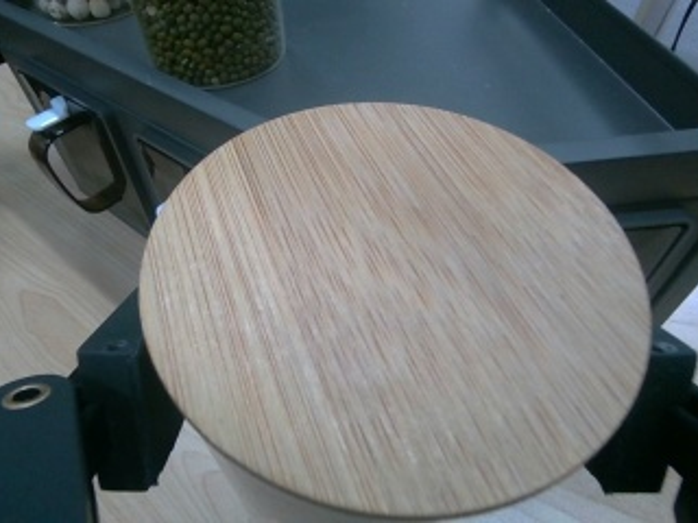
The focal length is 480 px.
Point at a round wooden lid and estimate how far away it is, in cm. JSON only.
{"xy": [393, 306], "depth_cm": 6.7}
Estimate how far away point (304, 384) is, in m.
0.060
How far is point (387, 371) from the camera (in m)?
0.061
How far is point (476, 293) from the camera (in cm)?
6.7
